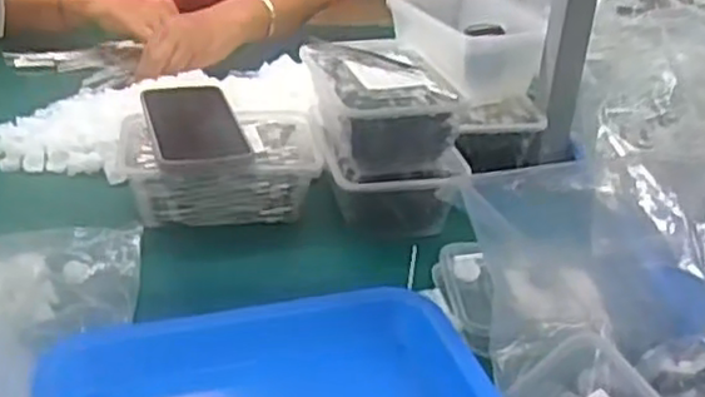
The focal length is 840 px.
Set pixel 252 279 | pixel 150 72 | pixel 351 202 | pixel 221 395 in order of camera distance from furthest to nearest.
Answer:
pixel 150 72 > pixel 351 202 > pixel 252 279 > pixel 221 395

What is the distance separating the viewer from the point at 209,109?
74.5 centimetres

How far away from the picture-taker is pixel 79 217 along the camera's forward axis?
759 millimetres

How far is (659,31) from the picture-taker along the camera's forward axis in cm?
77.6

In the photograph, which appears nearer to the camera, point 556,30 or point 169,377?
point 169,377

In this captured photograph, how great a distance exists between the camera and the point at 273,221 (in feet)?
2.40

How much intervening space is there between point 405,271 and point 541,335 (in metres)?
0.17

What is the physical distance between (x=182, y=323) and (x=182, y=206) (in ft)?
0.56

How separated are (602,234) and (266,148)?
0.29m

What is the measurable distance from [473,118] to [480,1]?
0.18m

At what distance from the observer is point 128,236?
2.184 feet

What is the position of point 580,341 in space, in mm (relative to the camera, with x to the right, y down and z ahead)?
(140, 88, 513)

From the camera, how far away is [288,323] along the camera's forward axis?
1.875 ft

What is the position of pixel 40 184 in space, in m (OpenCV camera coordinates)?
(-0.288, -0.013, 0.776)

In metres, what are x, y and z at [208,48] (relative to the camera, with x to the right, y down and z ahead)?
(-0.159, -0.166, 0.926)

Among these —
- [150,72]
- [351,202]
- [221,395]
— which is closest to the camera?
[221,395]

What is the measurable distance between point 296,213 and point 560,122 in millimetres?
283

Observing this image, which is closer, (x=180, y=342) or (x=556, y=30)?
(x=180, y=342)

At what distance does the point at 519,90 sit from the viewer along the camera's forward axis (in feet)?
2.78

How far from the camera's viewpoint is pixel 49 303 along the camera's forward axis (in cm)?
60.4

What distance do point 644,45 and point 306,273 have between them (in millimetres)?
385

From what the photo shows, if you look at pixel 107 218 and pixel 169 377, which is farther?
pixel 107 218

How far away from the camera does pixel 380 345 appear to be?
561mm
